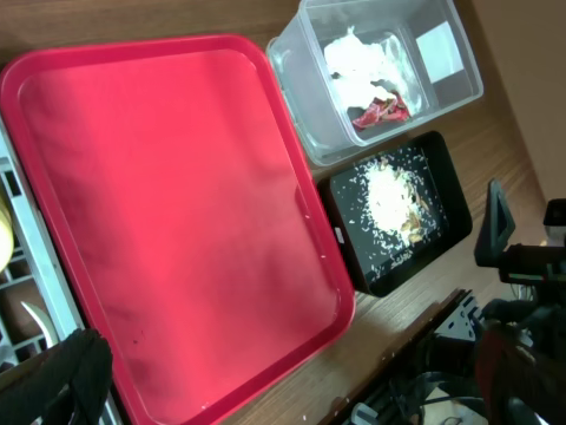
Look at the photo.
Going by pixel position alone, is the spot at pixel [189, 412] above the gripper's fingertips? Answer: No.
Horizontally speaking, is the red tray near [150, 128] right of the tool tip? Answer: No.
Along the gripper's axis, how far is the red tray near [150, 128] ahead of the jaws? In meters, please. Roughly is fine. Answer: Approx. 0.34m.
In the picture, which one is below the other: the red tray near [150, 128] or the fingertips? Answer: The fingertips.
